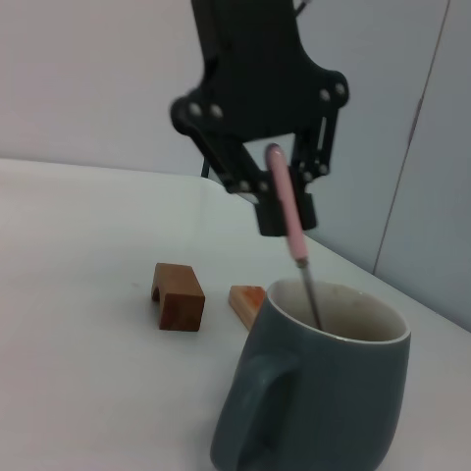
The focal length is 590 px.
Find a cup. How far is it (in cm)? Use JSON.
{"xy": [314, 399], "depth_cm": 28.1}
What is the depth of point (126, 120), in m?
0.864
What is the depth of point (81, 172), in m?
0.810
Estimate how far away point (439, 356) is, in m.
0.499
